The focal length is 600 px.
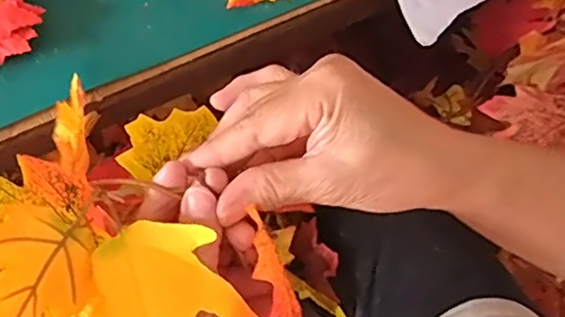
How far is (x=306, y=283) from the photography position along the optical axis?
0.66 m

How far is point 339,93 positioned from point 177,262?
0.10 m

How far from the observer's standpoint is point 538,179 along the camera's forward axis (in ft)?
1.03

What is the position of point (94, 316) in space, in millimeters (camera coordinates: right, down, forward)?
(-86, 72, 267)

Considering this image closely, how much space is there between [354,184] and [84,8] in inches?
10.44

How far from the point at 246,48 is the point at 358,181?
20.3cm

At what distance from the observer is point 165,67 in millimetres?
424

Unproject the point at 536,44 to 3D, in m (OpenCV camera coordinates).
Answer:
(0.216, -0.102, 0.564)

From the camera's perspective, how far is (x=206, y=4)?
443 mm

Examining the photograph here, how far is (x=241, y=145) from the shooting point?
28.3 centimetres

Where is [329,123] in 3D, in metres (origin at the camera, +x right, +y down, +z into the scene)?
(0.019, -0.016, 0.276)

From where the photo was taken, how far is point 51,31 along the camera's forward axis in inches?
16.46

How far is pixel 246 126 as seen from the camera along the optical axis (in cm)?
28.1

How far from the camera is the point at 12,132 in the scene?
1.290 feet

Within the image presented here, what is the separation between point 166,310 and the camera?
0.874ft
